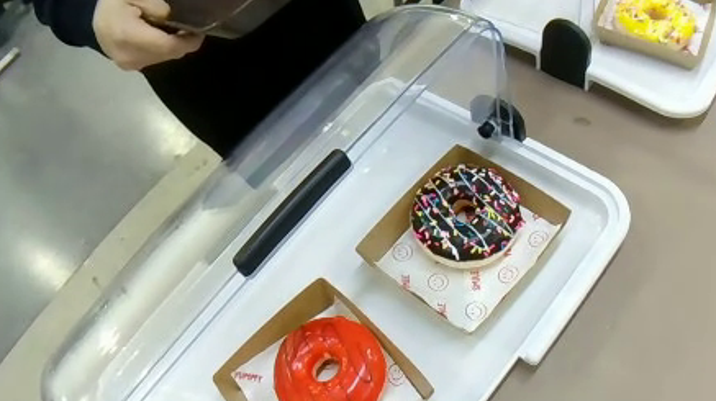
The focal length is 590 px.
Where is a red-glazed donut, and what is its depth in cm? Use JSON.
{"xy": [339, 342], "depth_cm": 46.4}
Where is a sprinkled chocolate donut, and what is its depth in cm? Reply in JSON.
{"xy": [467, 218], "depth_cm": 49.6}
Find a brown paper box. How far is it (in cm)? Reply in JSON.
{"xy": [321, 293], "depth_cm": 49.9}
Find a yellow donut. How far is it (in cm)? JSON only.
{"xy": [649, 13], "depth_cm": 57.6}
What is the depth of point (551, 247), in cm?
49.7
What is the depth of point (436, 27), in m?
0.40
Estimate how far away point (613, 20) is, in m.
0.59
